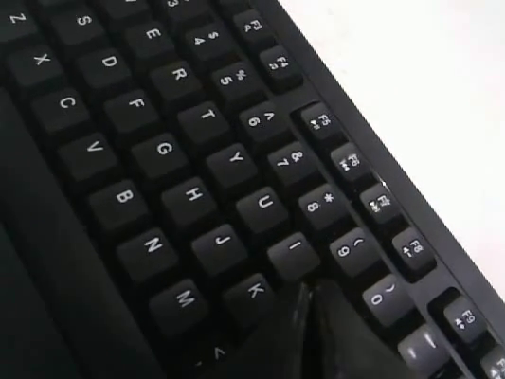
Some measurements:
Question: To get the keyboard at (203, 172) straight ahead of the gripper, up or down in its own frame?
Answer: To aim directly at the keyboard at (203, 172), the end effector must shift, in its own frame, up.

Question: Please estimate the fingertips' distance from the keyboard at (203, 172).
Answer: Measured at the fingertips, my distance to the keyboard at (203, 172) is 6.9 centimetres.

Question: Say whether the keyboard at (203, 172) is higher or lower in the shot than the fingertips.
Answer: The keyboard at (203, 172) is higher in the shot.

